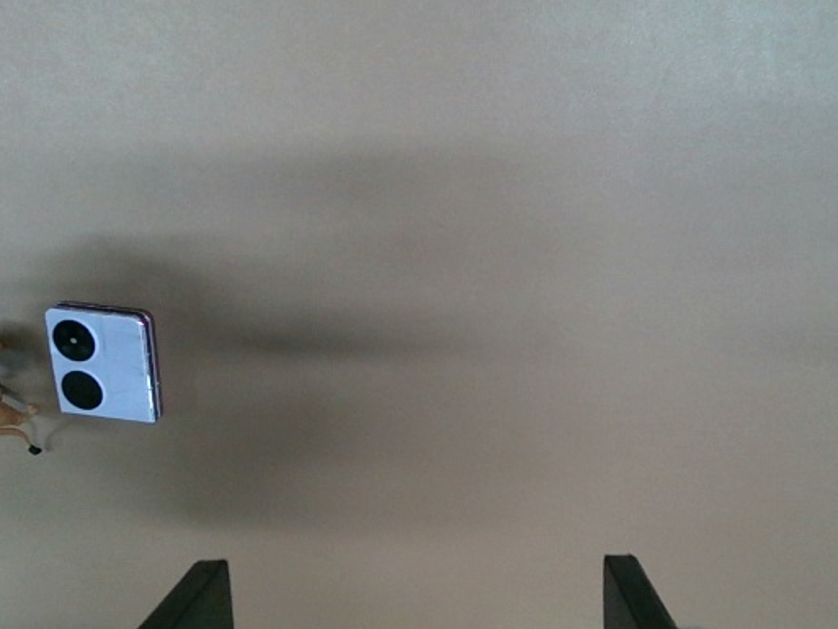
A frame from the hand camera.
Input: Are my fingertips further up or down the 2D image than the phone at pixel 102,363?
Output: The fingertips are further down in the 2D image.
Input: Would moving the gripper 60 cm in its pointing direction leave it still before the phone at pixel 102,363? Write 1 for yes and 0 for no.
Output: 0
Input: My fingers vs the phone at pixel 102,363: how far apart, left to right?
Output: 24.5 cm to the left, approximately.
